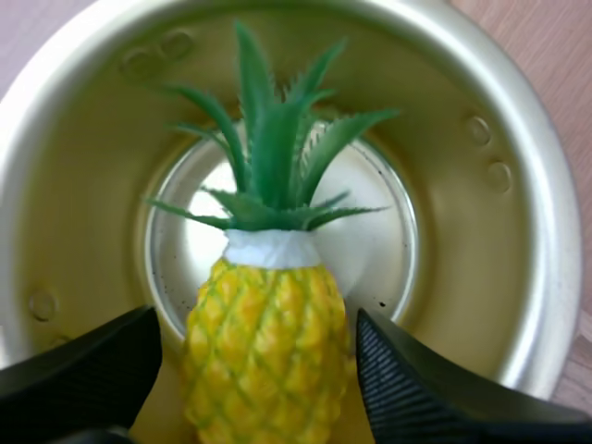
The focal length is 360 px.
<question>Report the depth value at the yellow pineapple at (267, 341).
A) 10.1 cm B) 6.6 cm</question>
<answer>A) 10.1 cm</answer>
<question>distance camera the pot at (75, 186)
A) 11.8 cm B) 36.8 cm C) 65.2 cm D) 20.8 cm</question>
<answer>A) 11.8 cm</answer>
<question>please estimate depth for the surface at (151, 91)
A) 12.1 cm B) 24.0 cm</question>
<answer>A) 12.1 cm</answer>
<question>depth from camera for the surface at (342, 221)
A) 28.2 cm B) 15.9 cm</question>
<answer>B) 15.9 cm</answer>
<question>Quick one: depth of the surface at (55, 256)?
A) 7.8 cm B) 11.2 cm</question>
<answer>B) 11.2 cm</answer>
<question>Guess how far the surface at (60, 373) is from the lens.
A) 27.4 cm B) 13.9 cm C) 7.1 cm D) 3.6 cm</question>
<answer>C) 7.1 cm</answer>
